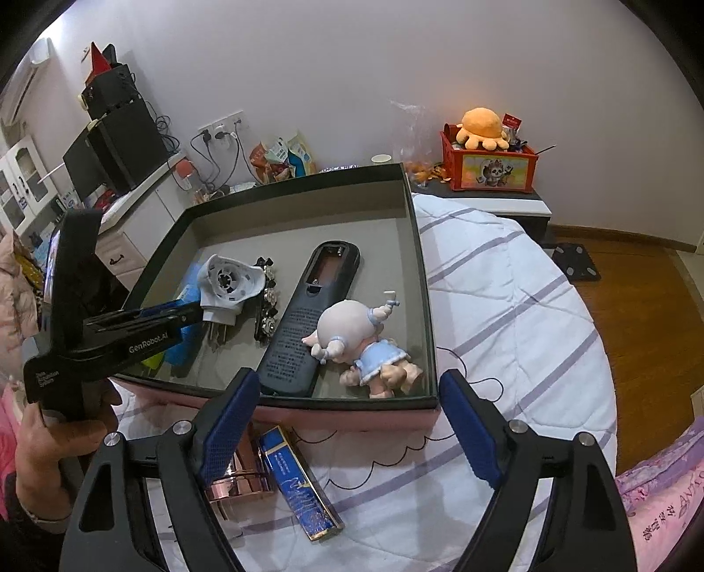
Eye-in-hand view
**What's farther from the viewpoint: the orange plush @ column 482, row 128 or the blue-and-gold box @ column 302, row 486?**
That would be the orange plush.

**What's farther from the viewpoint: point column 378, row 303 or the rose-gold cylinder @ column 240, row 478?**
That would be point column 378, row 303.

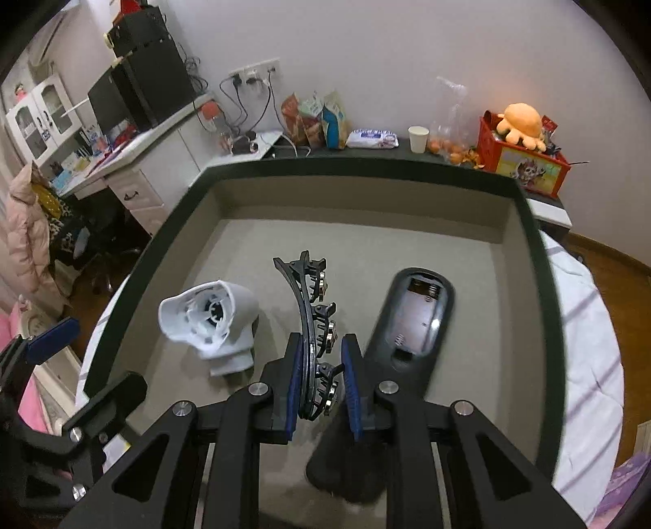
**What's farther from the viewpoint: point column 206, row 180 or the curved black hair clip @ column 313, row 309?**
That would be point column 206, row 180.

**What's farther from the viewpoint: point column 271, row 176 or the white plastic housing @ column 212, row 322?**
That would be point column 271, row 176.

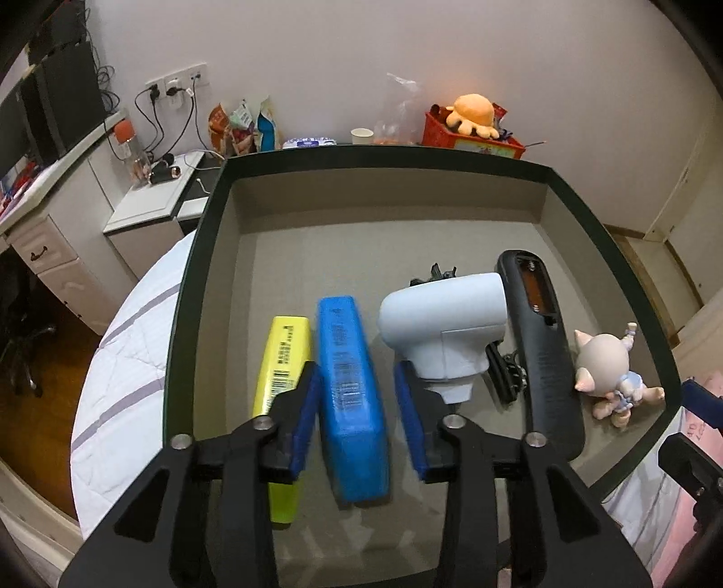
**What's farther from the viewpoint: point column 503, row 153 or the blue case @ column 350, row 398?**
That would be point column 503, row 153.

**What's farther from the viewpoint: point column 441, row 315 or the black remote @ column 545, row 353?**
That would be the black remote @ column 545, row 353.

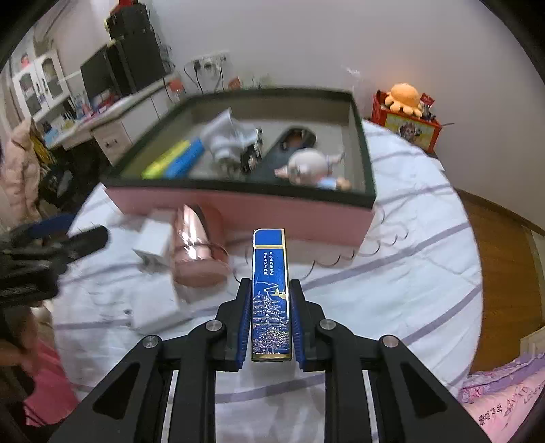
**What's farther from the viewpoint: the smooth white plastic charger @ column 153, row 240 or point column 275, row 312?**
That would be the smooth white plastic charger @ column 153, row 240.

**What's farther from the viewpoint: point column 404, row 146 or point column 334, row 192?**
That would be point column 404, row 146.

